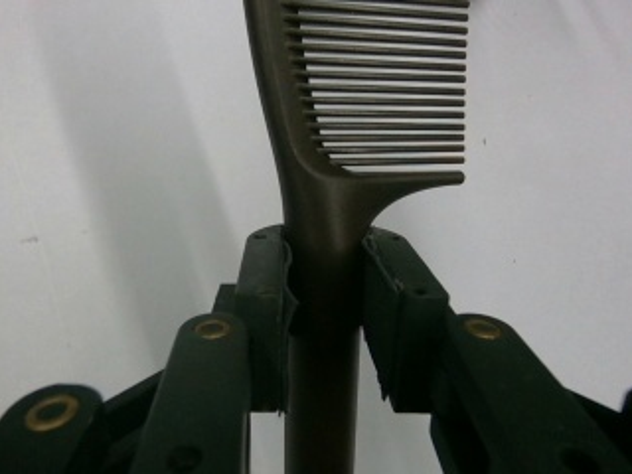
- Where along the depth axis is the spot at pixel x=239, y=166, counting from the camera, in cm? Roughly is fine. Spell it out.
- eighteen centimetres
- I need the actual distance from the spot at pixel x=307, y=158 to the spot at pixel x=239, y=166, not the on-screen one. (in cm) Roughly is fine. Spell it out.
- eleven centimetres
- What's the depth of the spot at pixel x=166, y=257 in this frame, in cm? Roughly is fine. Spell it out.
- seventeen centimetres
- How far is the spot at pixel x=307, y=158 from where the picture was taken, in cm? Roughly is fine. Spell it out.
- eight centimetres
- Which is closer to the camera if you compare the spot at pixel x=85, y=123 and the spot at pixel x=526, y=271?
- the spot at pixel x=85, y=123
